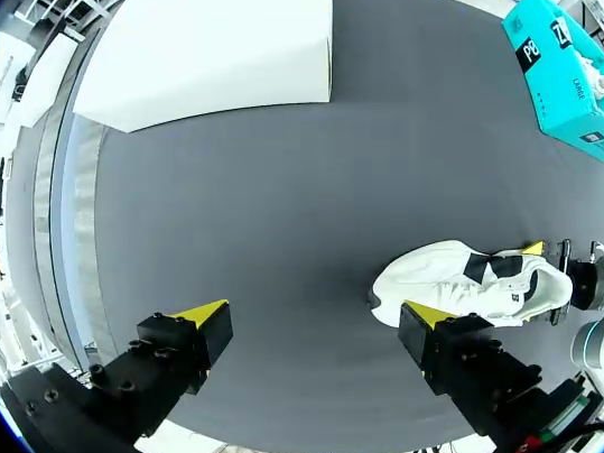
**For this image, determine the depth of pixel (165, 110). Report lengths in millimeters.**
I'd say 272 mm.

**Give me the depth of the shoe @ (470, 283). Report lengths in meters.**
The shoe @ (470, 283) sits about 0.208 m away.

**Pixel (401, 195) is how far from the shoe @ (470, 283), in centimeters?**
Approximately 13.9 cm.

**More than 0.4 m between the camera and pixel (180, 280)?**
no

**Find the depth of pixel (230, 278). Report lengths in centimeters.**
Estimated at 31.8 cm.

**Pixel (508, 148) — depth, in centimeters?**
Its depth is about 25.1 cm.

